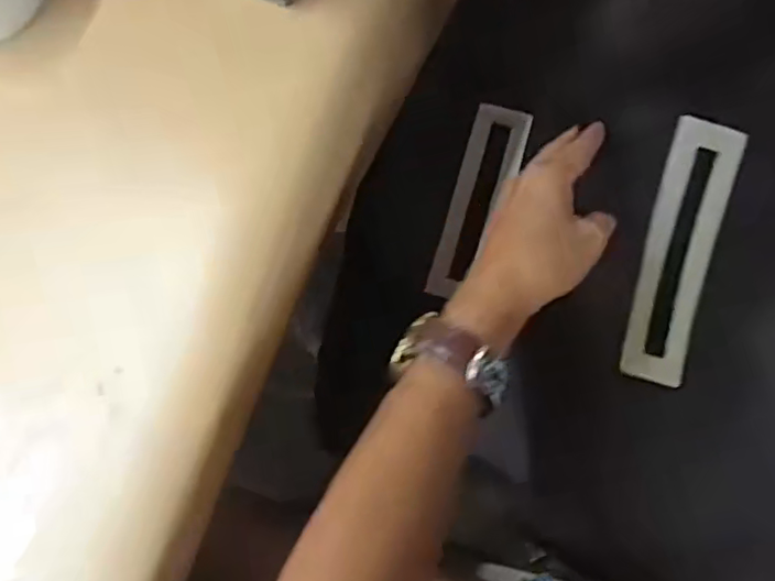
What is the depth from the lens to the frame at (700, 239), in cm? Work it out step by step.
Opposite edges: (716, 123), (645, 382)
Actual span across the view ≈ 16.0 cm
Span in pixels = sqrt((716 - 645)^2 + (382 - 123)^2) = 269 px
Focal length ≈ 650 px
Depth = focal length * actual span / span in pixels = 650 * 16.0 / 269 = 38.7 cm
